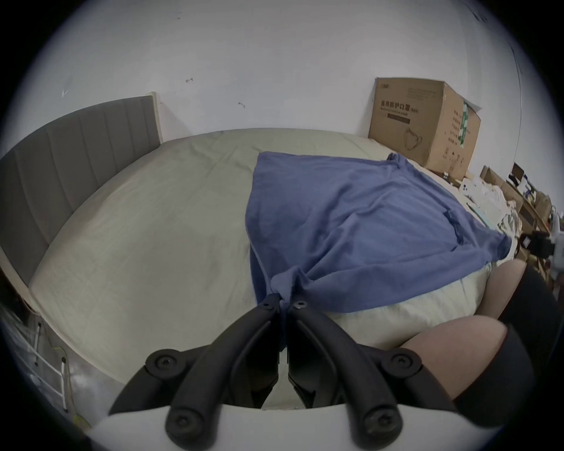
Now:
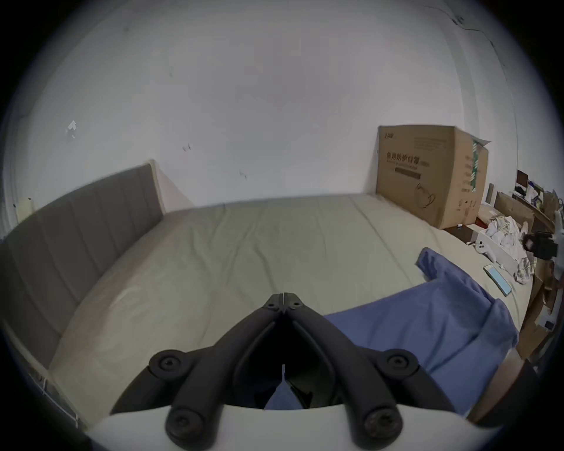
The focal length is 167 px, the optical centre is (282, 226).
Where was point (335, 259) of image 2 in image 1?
[322, 154]
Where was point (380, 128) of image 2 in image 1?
[377, 79]
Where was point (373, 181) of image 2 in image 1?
[366, 126]
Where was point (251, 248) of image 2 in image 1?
[247, 146]
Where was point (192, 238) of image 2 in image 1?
[192, 146]
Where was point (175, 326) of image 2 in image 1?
[170, 186]
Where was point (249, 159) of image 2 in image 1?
[249, 91]
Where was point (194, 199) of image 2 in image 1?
[193, 127]
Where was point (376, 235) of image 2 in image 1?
[362, 152]
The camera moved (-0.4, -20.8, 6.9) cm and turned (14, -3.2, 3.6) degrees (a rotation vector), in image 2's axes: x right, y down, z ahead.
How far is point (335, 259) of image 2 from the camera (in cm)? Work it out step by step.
In image 1: (322, 154)
Lens distortion: too large to triangulate
Depth by eye ~ 46.1 cm
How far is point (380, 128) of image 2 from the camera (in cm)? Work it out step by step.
In image 1: (377, 79)
Lens distortion: too large to triangulate
Depth by eye ~ 89.0 cm
